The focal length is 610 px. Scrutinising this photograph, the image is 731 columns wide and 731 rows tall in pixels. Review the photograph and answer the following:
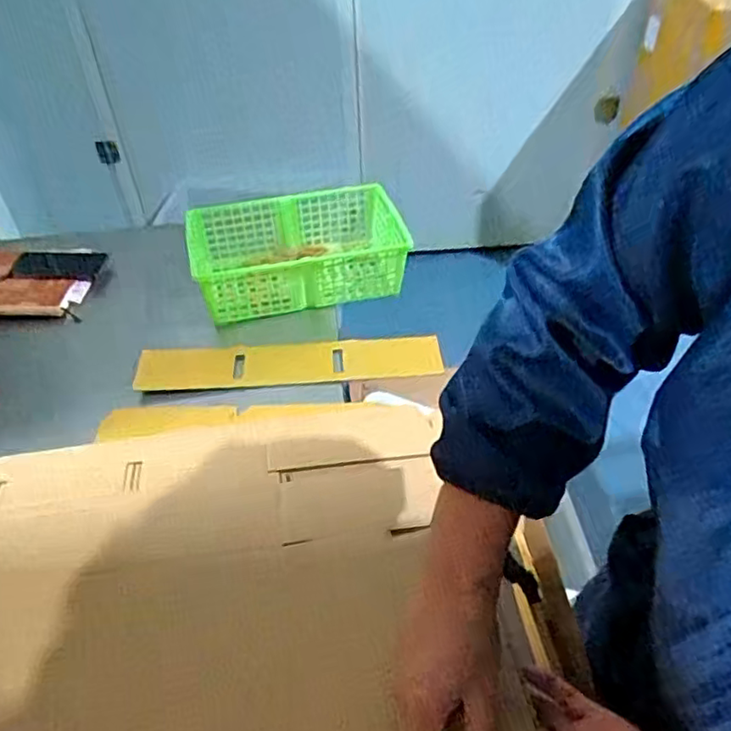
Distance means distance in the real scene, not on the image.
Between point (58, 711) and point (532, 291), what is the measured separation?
0.476m

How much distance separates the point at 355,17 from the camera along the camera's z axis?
75.91 inches

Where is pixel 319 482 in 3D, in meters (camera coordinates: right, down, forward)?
(-0.048, 0.118, 0.600)

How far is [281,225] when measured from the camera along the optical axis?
106.4cm

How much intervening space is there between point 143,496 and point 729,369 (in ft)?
1.696

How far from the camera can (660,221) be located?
1.052 feet

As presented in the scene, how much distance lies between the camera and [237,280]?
893 millimetres

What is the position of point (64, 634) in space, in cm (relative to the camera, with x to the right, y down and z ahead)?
(-25.6, 22.8, 48.8)

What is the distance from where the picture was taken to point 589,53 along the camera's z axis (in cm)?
187.3

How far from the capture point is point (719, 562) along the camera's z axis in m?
0.246

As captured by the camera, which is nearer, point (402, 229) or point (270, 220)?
point (402, 229)

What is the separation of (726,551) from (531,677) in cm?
24.9

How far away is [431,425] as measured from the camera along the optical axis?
0.648 metres

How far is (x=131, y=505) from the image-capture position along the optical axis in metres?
0.577

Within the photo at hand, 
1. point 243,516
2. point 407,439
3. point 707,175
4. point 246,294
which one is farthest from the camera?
point 246,294

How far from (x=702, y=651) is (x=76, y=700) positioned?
0.449 m

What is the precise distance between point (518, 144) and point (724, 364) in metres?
1.989

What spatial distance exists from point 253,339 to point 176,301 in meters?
0.186

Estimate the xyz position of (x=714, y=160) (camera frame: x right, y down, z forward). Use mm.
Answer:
(147, -86, 275)

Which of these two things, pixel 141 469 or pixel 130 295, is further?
pixel 130 295

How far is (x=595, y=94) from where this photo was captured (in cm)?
202.1

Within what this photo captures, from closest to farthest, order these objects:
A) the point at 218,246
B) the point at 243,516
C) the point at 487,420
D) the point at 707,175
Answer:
the point at 707,175
the point at 487,420
the point at 243,516
the point at 218,246

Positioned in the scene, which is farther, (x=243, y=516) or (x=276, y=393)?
(x=276, y=393)
